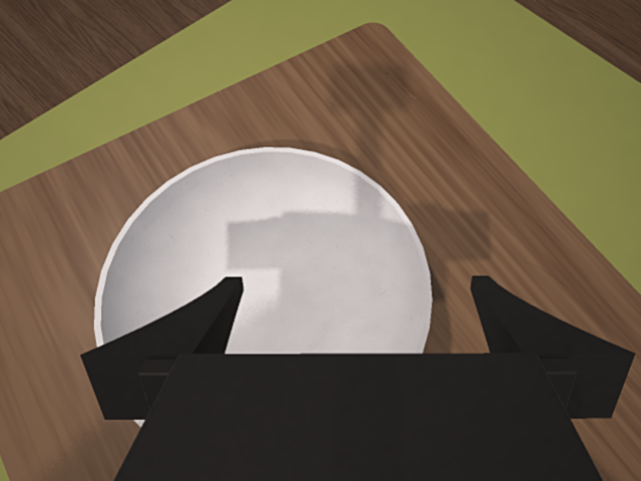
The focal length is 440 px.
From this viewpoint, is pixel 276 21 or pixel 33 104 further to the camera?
pixel 33 104

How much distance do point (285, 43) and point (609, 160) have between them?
261 mm

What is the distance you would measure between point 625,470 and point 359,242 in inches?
7.60

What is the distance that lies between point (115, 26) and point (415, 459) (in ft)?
6.015

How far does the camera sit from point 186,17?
5.246 ft

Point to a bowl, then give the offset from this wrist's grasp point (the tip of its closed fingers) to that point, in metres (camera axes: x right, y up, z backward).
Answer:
(286, 251), offset (-0.035, 0.010, -0.101)

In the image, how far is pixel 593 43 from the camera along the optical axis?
155.5 cm

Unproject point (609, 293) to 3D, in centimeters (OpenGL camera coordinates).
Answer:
(18.4, -3.3, -26.6)

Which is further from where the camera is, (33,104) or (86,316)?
(33,104)

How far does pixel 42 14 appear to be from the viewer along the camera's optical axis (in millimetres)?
1602

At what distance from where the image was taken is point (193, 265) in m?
0.267

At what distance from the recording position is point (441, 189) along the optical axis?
29.7 cm

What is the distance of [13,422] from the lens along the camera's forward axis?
0.802ft

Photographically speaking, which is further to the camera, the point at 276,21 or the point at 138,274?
the point at 276,21

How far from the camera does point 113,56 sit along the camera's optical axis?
1527 mm

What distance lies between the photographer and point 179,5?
1.622m

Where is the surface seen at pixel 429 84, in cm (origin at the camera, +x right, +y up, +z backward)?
(8.4, 12.0, -33.3)

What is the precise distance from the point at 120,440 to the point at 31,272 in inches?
4.53
